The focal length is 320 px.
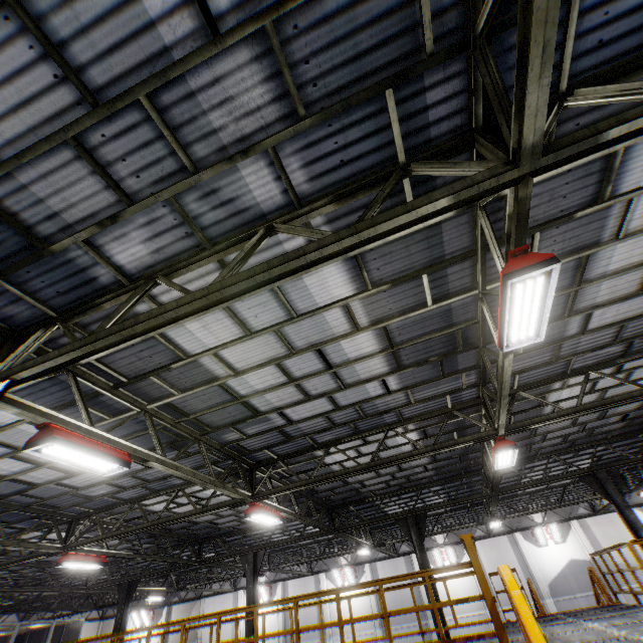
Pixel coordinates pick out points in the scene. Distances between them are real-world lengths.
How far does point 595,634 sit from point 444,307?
259 inches

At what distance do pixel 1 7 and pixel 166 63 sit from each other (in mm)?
1286

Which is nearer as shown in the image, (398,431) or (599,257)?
(599,257)

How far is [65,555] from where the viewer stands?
11.5 m

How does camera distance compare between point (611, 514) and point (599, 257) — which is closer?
point (599, 257)

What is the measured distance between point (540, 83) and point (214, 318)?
17.0ft

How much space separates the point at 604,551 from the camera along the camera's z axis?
10172mm

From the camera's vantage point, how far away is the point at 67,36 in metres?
2.92

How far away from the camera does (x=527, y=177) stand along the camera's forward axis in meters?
3.24

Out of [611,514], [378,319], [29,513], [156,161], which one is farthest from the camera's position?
[611,514]

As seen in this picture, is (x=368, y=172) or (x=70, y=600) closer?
(x=368, y=172)

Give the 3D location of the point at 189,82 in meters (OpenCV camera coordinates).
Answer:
(-1.35, -2.43, 3.27)

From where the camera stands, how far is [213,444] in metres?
9.16

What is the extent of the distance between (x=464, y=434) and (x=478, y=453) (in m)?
2.64

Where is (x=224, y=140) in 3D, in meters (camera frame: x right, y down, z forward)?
(-1.11, -2.08, 3.69)

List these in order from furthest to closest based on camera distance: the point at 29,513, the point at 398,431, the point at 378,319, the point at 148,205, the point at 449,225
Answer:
the point at 29,513, the point at 398,431, the point at 378,319, the point at 449,225, the point at 148,205

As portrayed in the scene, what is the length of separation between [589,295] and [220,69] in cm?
764

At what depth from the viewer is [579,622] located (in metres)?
7.80

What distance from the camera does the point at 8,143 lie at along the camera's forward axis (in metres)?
3.45

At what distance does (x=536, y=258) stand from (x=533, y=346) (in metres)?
4.90

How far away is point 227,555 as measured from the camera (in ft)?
54.4

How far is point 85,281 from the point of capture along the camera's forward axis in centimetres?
482

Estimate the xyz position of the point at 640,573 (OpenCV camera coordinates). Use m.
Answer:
(20.90, 16.49, 21.06)
